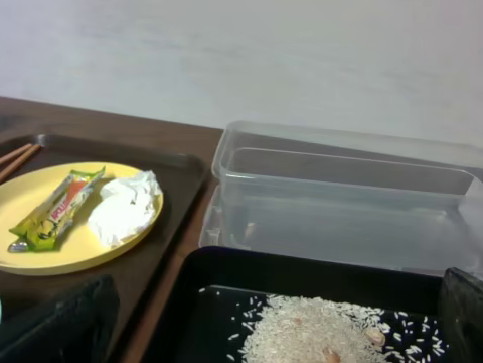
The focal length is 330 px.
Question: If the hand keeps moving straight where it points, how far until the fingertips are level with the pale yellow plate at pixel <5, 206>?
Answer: ~236 millimeters.

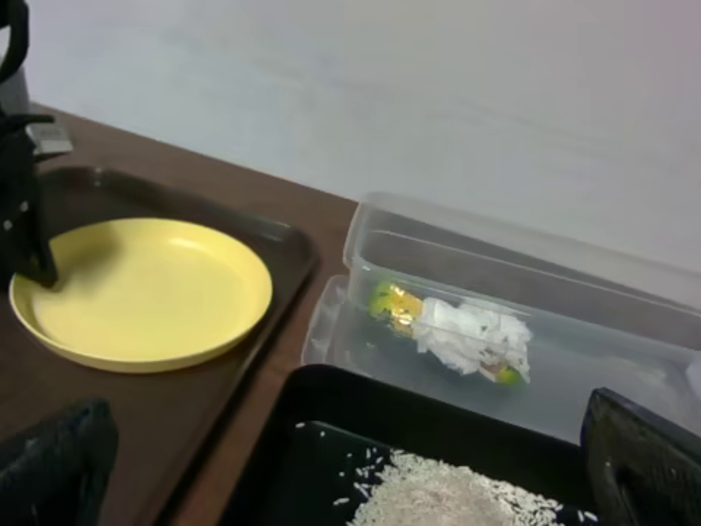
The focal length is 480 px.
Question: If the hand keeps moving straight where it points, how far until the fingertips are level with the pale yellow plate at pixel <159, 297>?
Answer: ~256 millimeters.

